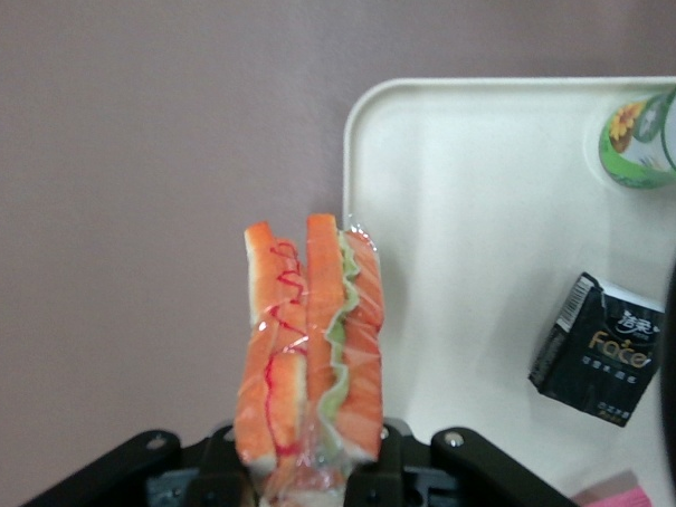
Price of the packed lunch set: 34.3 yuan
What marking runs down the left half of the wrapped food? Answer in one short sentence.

A wavy red line runs down it.

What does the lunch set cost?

34.3 yuan

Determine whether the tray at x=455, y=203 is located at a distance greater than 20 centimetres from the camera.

Yes

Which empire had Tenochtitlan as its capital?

The Aztec Empire

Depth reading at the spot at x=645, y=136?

Approx. 19.7 centimetres

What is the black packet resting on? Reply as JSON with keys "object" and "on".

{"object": "black packet", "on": "white tray"}

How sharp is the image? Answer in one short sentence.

The image is slightly soft and grainy.

